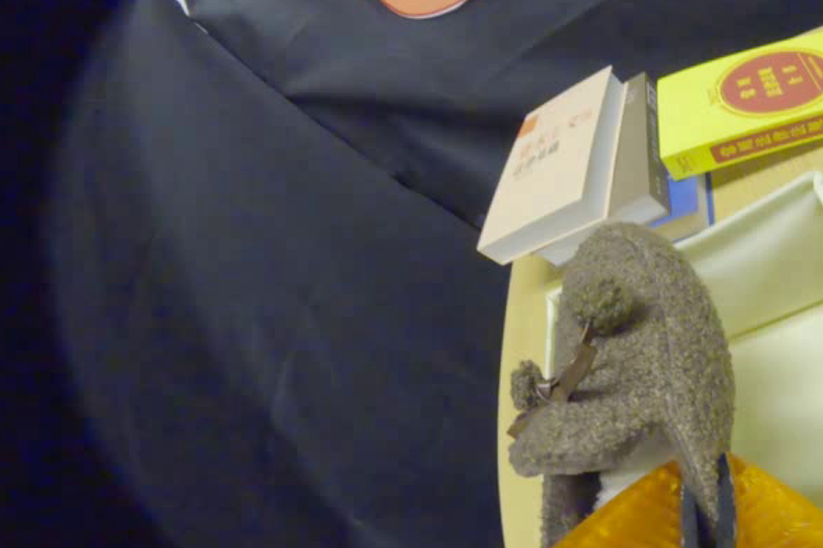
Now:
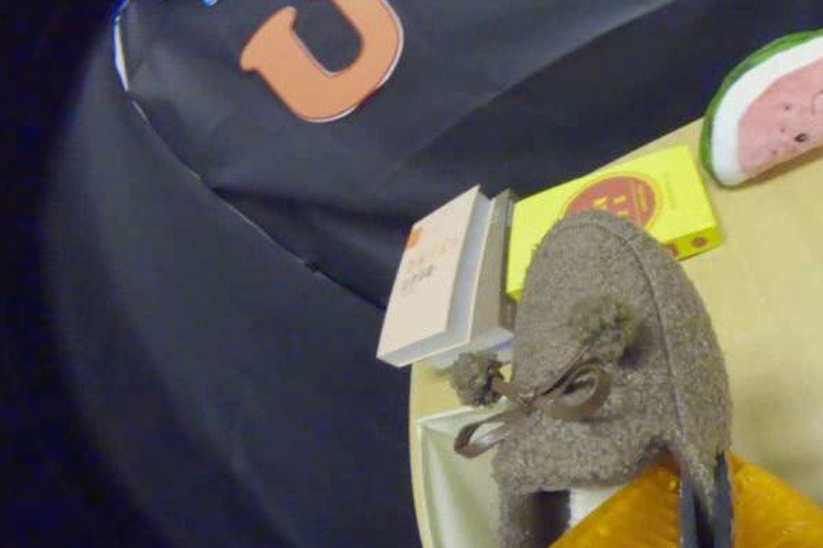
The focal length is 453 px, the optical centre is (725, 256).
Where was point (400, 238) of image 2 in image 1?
[505, 137]
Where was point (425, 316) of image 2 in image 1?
[549, 192]
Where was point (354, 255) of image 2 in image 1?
[443, 165]
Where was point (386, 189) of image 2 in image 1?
[494, 84]
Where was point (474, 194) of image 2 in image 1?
[606, 73]
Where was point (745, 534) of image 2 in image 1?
on the gripper
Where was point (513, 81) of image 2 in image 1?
out of view
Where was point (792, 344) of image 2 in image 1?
out of view
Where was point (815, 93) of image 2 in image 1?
out of view
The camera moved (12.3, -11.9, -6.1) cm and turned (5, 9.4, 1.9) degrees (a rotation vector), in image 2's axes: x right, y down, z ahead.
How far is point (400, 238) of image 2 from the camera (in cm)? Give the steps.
Same point in image 1: (505, 137)
Lens distortion: too large to triangulate
Depth by eye ≈ 77.5 cm
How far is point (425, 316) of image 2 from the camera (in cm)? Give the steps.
Same point in image 1: (549, 192)
Lens distortion: too large to triangulate
Depth by eye ≈ 48.2 cm
